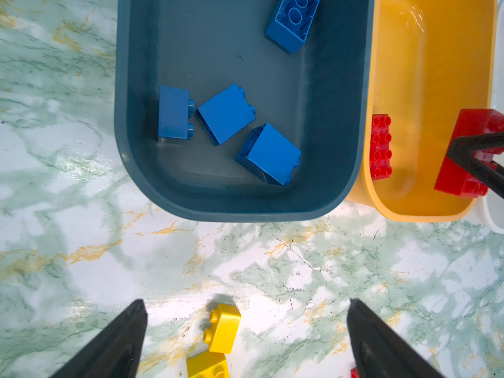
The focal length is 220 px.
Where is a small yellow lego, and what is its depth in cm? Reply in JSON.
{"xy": [219, 336], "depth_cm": 19.0}
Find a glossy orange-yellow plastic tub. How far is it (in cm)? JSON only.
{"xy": [433, 36], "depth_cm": 27.1}
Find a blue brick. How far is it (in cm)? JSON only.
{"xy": [268, 155], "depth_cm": 18.1}
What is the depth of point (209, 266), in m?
0.201
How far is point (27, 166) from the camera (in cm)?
15.4
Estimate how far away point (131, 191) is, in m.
0.177
